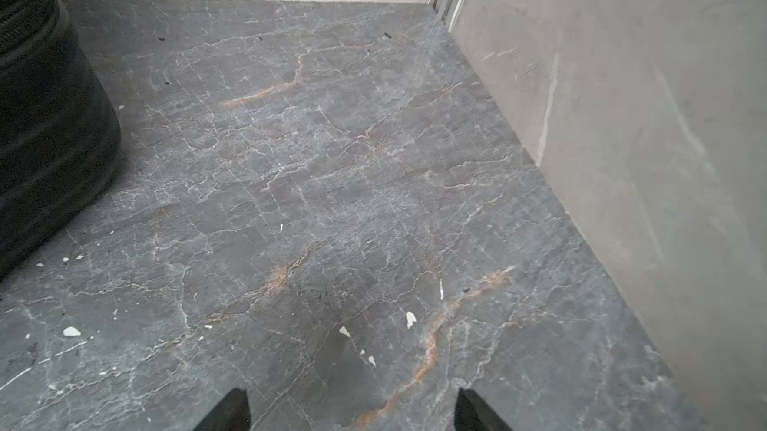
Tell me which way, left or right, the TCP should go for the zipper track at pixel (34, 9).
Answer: Left, that's it.
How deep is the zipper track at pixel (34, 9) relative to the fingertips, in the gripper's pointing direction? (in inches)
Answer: 4.1 in along the approach axis.
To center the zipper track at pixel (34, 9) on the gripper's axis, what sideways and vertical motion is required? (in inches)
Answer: You'd move 6.1 in left and 4.5 in up.
